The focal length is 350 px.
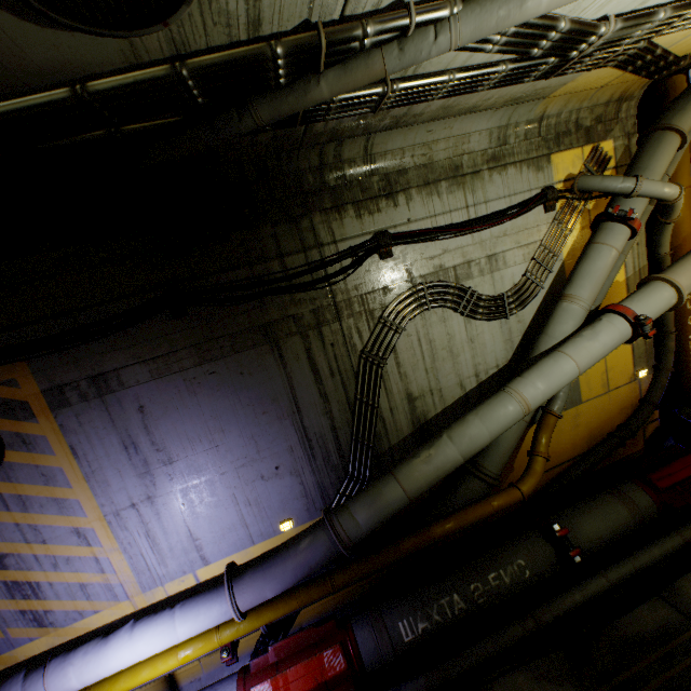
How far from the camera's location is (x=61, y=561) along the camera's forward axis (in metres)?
4.68

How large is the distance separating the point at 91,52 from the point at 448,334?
16.6ft

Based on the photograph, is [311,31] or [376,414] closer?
[311,31]

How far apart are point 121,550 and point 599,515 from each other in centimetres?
733

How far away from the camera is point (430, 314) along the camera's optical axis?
18.1 ft

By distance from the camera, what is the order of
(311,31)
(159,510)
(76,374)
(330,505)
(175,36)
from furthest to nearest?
(330,505) → (159,510) → (76,374) → (311,31) → (175,36)

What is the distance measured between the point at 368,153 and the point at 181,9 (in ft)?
11.2

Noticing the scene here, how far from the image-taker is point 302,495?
5.43 meters

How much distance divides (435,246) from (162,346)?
4.21 meters

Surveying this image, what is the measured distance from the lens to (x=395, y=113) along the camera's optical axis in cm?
404

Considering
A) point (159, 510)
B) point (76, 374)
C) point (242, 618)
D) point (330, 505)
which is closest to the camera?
point (242, 618)

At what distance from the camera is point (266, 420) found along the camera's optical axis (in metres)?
5.10

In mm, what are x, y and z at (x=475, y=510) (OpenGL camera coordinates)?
(1899, -2403, -5043)

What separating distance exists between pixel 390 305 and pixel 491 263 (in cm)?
191

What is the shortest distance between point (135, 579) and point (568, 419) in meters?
7.70

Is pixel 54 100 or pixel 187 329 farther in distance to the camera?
pixel 187 329

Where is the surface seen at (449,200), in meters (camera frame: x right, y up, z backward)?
(1.60, 2.23, -5.31)

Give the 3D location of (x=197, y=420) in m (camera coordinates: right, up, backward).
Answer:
(-2.08, -1.05, -4.85)

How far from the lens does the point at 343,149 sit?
15.0 feet

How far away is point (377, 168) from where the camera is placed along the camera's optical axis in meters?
4.95

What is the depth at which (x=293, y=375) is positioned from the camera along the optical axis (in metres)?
5.10

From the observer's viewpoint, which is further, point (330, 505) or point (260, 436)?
point (330, 505)

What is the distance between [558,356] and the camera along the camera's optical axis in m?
4.95
